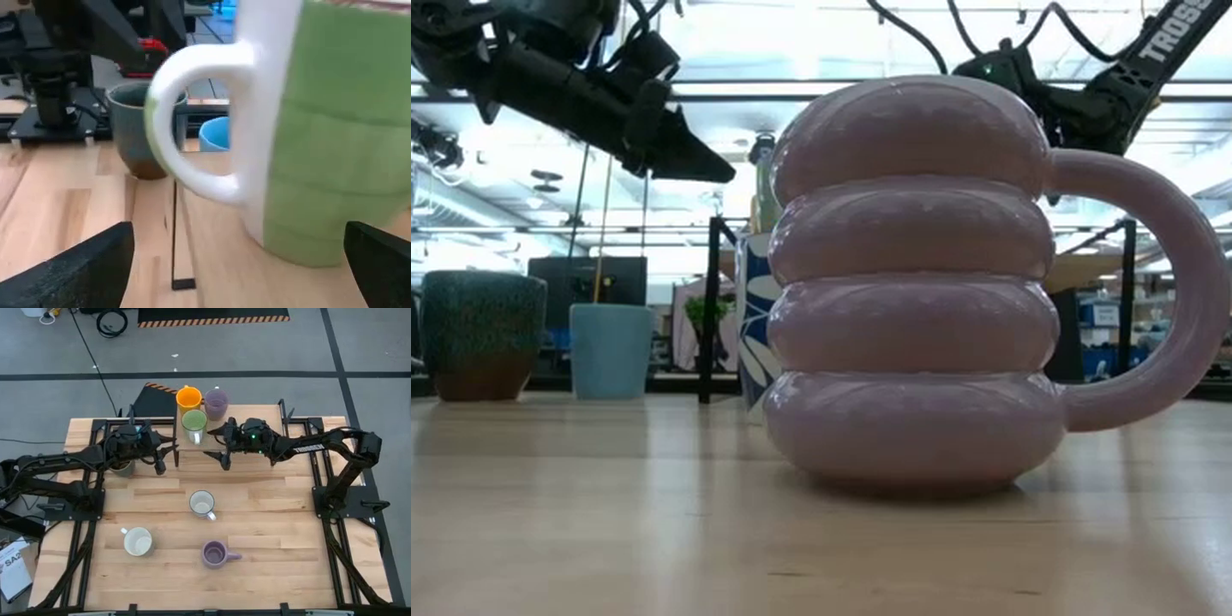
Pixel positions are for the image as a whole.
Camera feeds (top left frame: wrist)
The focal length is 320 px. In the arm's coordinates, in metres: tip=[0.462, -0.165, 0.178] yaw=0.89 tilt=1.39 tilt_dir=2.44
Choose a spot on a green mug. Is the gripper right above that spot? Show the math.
Green mug: pixel (363, 128)
Spot straight below the gripper: (232, 300)
Offset right in the picture ~ 0.029 m
Offset up in the picture ~ 0.003 m
Picture right, in the arm's axes = (cos(yaw), sin(yaw)) = (cos(0.89), sin(0.89)) = (0.629, 0.777)
Picture up, in the arm's axes = (-sin(yaw), cos(yaw)) = (-0.777, 0.629)
Move = offset right * picture right + offset up * picture up = 0.029 * (0.629, 0.777) + 0.003 * (-0.777, 0.629) = (0.016, 0.024) m
New position = tip + move = (0.462, -0.165) + (0.016, 0.024) = (0.478, -0.141) m
Distance to move = sqrt(0.016**2 + 0.024**2) = 0.029 m
Lined up (within 0.02 m)? 0.029 >= 0.02, so no
